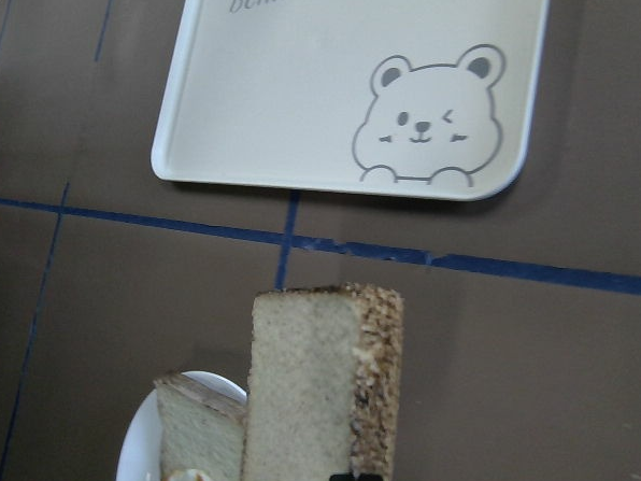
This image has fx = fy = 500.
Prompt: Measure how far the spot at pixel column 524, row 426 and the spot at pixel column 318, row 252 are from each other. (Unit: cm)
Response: About 18.4 cm apart.

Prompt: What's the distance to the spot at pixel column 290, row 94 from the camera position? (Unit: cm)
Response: That's 43.8 cm.

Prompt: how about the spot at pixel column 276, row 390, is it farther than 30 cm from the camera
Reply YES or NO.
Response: NO.

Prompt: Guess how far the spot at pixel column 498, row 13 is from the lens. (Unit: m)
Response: It's 0.335 m away.

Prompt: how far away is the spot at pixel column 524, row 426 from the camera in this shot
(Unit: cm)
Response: Around 28.0 cm.

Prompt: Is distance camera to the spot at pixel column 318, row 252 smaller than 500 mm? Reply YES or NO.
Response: YES.

